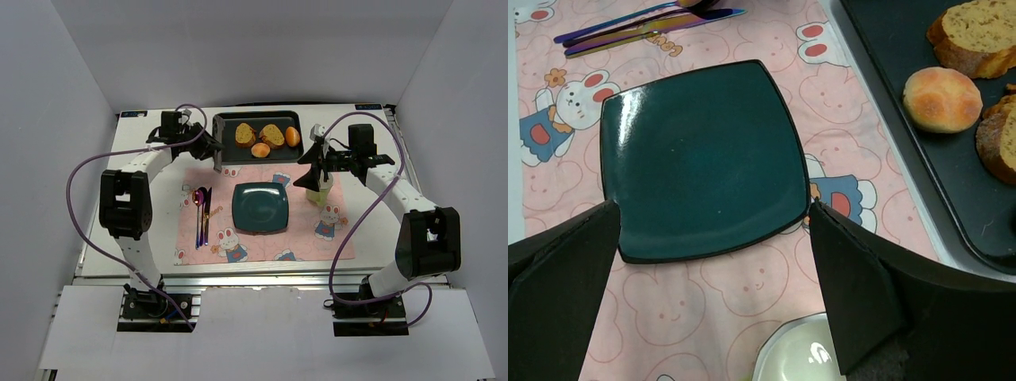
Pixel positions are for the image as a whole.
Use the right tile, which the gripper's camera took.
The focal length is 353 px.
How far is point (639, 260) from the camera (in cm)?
29.9
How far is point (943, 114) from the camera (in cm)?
30.6
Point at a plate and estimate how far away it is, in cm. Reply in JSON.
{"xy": [703, 157], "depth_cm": 33.1}
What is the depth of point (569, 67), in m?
0.41
